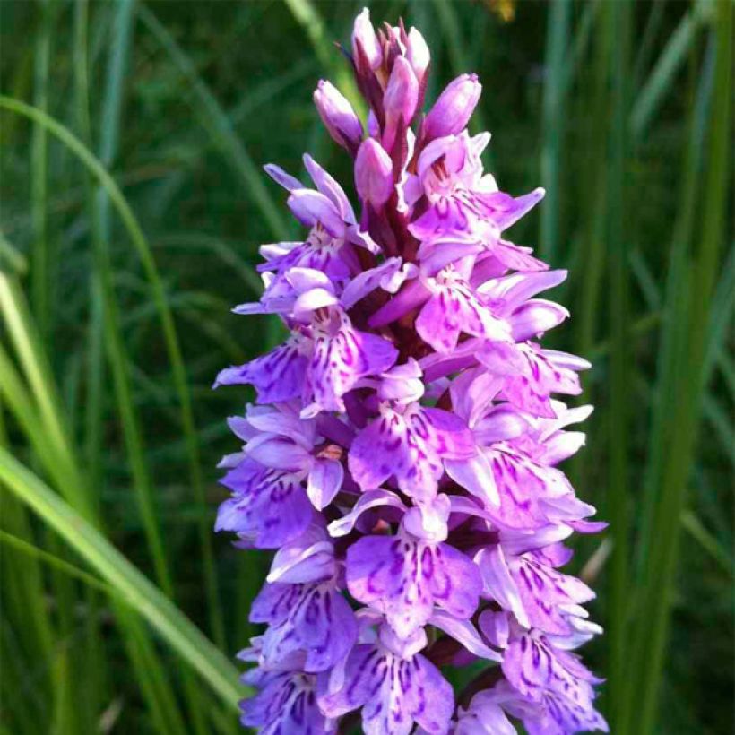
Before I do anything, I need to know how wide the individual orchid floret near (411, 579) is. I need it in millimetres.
13 millimetres.
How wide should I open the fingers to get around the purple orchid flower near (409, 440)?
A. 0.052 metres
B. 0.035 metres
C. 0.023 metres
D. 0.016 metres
B
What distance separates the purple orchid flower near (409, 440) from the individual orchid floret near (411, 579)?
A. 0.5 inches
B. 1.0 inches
A
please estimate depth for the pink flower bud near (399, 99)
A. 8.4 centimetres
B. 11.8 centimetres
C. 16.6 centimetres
C
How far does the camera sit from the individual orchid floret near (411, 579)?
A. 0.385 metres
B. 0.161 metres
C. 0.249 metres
B
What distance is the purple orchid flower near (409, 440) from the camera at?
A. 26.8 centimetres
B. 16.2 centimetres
B
